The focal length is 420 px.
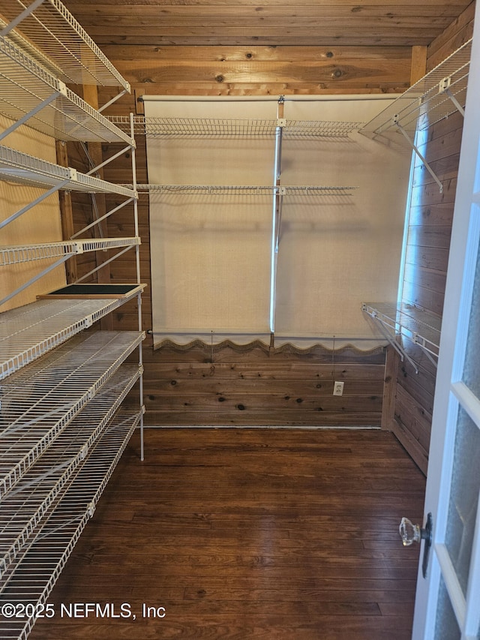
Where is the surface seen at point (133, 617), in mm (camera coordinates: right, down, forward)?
(-377, 1049, 1486)

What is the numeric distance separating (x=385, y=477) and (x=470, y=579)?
5.98ft

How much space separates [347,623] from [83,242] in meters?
1.63

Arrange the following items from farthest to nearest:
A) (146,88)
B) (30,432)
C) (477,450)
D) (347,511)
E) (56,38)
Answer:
(146,88) → (347,511) → (56,38) → (30,432) → (477,450)

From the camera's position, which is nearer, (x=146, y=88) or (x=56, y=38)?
(x=56, y=38)

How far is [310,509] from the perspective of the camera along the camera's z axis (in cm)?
203

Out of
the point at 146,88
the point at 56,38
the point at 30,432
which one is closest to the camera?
the point at 30,432

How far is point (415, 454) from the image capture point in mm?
2430

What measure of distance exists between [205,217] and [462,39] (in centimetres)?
158

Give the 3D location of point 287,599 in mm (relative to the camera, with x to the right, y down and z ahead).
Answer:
(176, 1033, 1554)

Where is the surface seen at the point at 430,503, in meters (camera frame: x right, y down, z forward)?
(0.38, 0.36, 0.83)

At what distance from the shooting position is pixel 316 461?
96.3 inches

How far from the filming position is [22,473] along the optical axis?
1.19 meters

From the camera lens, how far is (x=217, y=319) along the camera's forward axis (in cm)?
272

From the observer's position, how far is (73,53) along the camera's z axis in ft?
5.80

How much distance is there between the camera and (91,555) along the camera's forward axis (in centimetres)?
174

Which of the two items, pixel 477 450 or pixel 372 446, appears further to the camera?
pixel 372 446

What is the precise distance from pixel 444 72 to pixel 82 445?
236 centimetres

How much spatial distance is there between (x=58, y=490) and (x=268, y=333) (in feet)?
5.18

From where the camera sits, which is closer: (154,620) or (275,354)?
(154,620)

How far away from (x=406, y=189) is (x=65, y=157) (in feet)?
6.38

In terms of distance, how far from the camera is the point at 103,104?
2.48 meters

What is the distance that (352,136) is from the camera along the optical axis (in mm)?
2500
